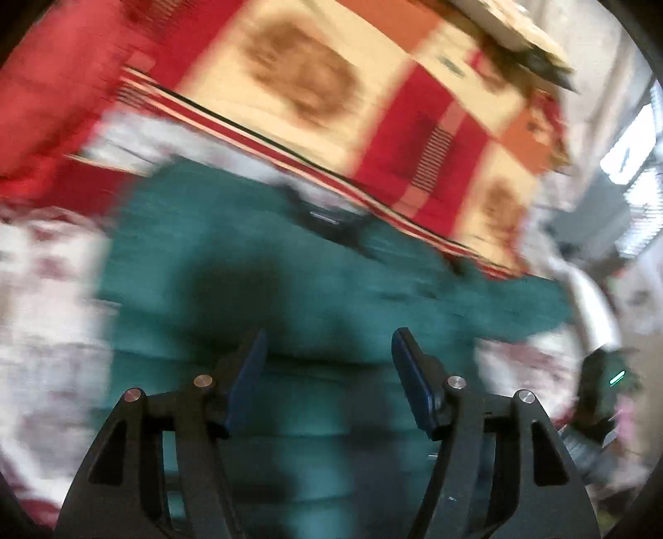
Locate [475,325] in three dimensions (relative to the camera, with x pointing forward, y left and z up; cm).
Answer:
(34.3, -22.7, -8.3)

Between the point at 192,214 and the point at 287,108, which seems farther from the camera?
the point at 287,108

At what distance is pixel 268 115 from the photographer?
31.3cm

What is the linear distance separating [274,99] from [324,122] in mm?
84

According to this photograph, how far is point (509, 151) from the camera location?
43.7cm

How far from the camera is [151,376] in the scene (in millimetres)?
143

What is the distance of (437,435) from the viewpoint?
2.44 inches

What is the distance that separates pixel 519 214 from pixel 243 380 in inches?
27.15

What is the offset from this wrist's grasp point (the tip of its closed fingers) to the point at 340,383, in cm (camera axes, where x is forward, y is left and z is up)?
(7.3, -1.0, -6.0)

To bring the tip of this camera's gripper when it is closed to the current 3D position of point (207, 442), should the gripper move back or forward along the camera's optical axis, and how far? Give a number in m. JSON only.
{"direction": "back", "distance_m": 0.080}

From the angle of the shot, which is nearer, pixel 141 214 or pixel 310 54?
pixel 141 214

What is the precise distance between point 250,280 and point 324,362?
0.321 feet

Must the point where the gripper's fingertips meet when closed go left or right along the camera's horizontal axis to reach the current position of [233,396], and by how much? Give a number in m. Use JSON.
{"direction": "left", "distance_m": 0.030}

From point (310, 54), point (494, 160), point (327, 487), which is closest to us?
point (327, 487)

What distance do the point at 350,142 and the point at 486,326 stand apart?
0.364 meters

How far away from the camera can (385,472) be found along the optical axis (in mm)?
159

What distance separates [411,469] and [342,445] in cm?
7.4

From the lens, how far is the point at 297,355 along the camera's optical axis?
209 mm

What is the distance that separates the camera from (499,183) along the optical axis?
0.470m

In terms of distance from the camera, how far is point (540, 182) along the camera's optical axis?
47.5 centimetres

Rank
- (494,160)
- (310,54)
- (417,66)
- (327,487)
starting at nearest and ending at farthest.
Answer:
(327,487) < (310,54) < (417,66) < (494,160)

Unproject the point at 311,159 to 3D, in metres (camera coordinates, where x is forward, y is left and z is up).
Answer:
(0.353, 0.025, 0.166)

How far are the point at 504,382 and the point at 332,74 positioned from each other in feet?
1.945

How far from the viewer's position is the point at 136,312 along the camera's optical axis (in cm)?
16.4

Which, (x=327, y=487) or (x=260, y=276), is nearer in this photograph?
(x=327, y=487)

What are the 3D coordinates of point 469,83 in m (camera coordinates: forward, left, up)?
(0.343, -0.278, 0.370)

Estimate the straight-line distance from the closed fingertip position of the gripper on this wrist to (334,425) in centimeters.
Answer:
9.7
